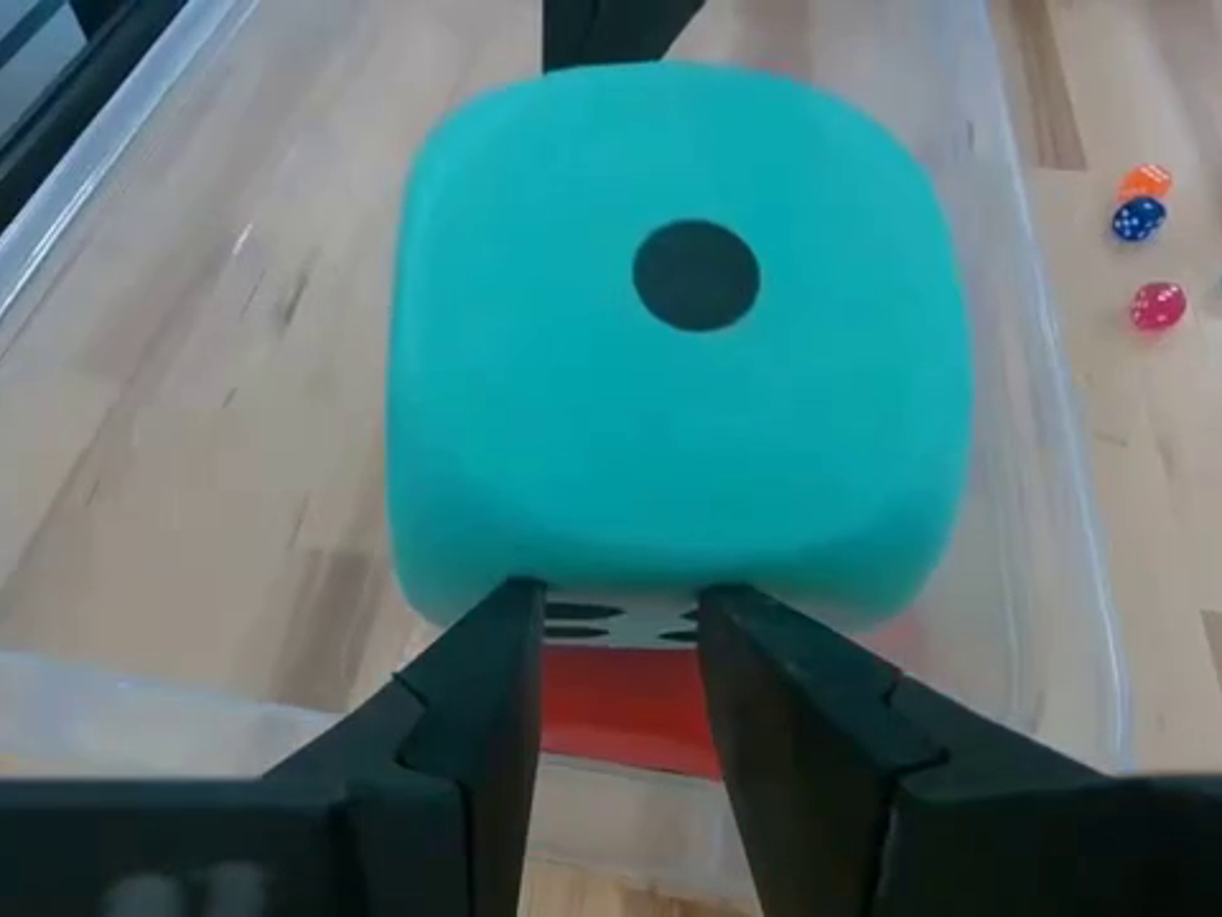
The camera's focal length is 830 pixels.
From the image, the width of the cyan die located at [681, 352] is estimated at 3.1 in.
